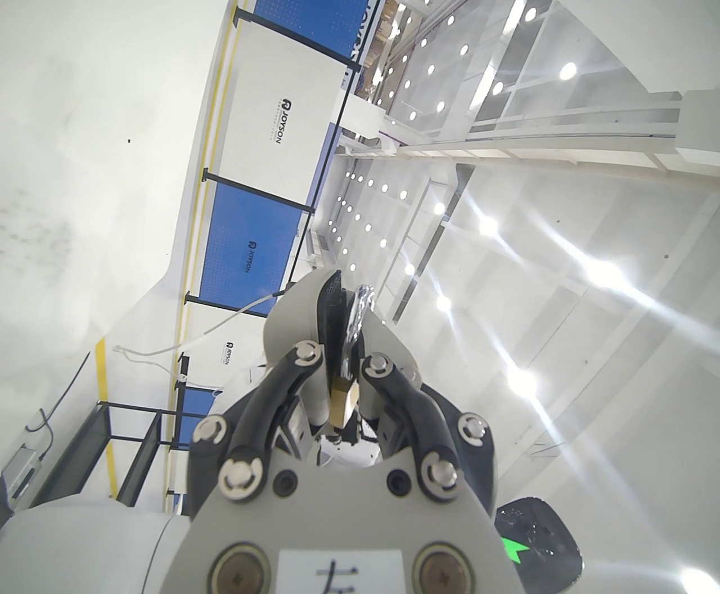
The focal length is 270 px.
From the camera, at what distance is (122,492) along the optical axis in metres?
1.35

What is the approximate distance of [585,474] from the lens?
10.253 ft

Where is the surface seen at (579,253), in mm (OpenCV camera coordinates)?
(3098, -585, 3500)

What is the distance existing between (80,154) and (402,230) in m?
6.37

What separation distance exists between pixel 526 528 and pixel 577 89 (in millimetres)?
5009

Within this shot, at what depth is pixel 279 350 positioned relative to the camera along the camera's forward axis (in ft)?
0.34

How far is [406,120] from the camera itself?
19.817ft

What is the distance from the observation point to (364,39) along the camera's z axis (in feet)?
7.57

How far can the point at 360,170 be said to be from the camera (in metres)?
7.54

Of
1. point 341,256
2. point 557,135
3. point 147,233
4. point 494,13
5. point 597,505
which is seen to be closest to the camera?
point 147,233

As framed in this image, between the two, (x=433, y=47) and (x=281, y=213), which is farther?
(x=433, y=47)

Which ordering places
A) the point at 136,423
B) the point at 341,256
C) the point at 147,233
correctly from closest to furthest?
the point at 147,233, the point at 136,423, the point at 341,256

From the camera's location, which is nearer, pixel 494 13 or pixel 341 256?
pixel 494 13

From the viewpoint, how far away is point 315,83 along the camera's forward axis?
7.982 ft

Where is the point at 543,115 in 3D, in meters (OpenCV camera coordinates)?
(2.751, -2.581, 3.620)

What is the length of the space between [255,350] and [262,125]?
9.070ft

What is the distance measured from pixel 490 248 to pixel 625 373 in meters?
2.48

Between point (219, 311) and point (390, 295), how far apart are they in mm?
4039

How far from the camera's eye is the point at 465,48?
183.00 inches

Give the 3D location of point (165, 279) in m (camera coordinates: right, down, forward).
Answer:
(-1.734, -0.163, 2.467)

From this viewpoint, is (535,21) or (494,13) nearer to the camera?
(535,21)

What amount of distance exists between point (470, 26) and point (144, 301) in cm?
677.5

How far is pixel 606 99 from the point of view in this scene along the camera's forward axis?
9.825 feet
